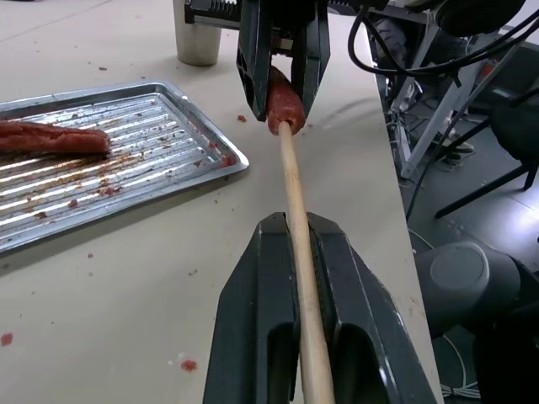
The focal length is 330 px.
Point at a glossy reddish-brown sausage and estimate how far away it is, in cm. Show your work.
Location: (285, 107)
Opposite edges: (268, 100), (300, 99)
Size in pixels = sqrt((300 - 268)^2 + (100 - 99)^2) = 32 px
Actual size ≈ 1.4 cm
Distance from the camera = focal length * actual size / size in pixels = 330 * 1.4 / 32 = 14.4 cm
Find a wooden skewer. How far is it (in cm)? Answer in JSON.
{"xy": [317, 380], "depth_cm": 5.8}
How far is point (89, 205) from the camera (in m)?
0.196
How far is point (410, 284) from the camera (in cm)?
20.0
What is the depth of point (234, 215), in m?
0.213
